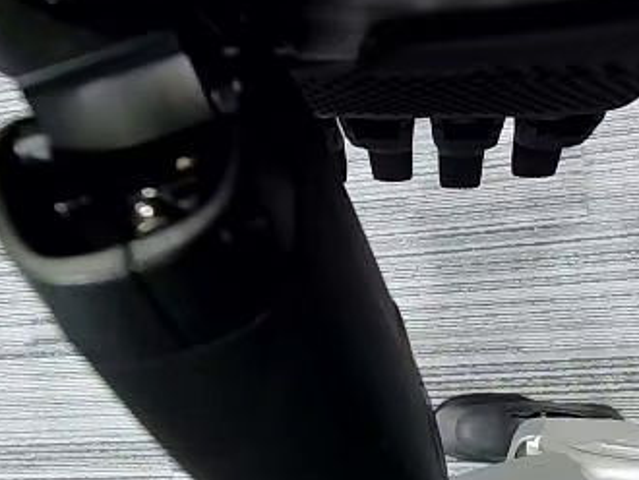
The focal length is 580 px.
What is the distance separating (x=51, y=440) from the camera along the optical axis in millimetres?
782

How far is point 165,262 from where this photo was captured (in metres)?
0.071

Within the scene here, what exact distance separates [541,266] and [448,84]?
560mm

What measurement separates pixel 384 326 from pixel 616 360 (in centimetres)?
56.9

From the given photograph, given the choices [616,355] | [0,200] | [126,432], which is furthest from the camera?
[126,432]

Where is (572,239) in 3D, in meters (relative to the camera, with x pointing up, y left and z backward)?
(0.003, -0.269, -0.594)

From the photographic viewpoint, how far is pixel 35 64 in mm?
75

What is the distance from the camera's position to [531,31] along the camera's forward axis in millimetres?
87

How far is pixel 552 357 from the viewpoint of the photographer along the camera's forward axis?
58.2 cm

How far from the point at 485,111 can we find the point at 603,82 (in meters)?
0.029

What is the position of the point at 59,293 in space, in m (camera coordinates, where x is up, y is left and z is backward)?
(-0.007, 0.030, -0.074)

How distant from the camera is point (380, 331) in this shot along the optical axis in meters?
0.087

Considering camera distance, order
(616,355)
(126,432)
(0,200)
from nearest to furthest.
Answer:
(0,200)
(616,355)
(126,432)

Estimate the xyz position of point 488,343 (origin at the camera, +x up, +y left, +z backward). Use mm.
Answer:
(-112, -183, -608)

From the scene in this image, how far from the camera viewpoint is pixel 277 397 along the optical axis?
0.082 metres

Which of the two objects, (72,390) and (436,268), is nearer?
(436,268)

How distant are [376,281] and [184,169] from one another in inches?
1.25

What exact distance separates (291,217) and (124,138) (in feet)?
0.067

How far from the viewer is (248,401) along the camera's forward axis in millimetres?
82

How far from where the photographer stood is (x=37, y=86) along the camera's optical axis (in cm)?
7.5

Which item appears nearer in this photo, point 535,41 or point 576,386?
point 535,41

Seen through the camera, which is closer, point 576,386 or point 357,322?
point 357,322
